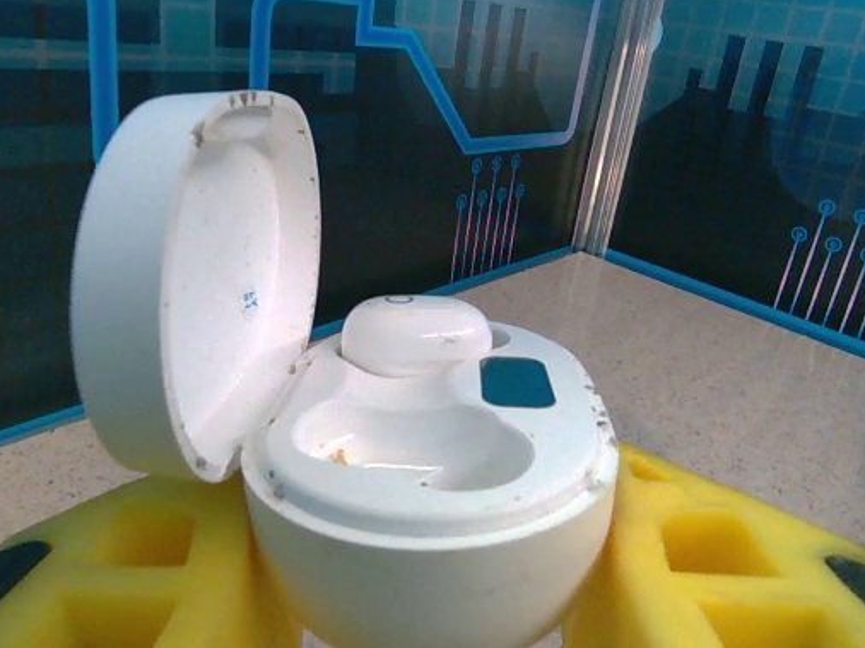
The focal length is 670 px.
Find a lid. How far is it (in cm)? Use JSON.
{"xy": [197, 245], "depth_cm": 7.8}
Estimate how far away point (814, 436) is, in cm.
53.1
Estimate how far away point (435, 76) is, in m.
0.65
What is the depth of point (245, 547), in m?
0.06
